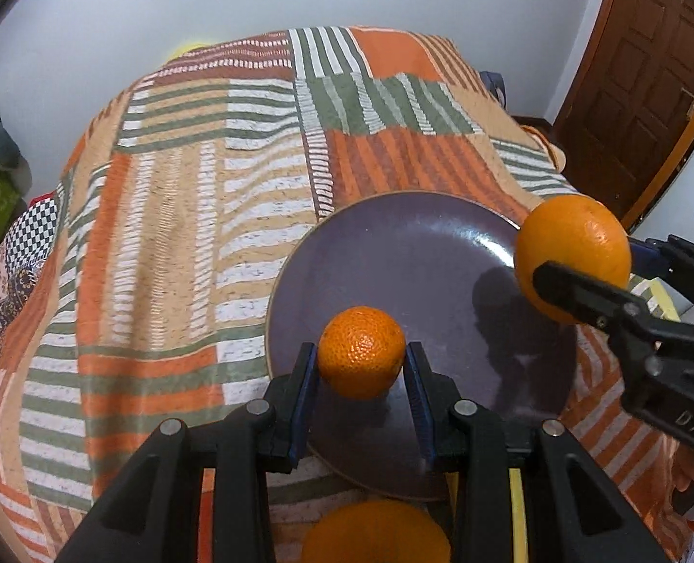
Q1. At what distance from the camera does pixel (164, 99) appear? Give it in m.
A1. 0.234 meters

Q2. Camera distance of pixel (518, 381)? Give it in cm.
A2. 15.4 centimeters

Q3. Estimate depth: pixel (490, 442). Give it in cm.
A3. 6.0 centimeters

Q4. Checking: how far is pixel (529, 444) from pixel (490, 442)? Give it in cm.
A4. 1.3 centimeters

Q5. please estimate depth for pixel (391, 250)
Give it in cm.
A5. 19.2 centimeters

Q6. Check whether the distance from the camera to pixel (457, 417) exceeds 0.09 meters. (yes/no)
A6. no

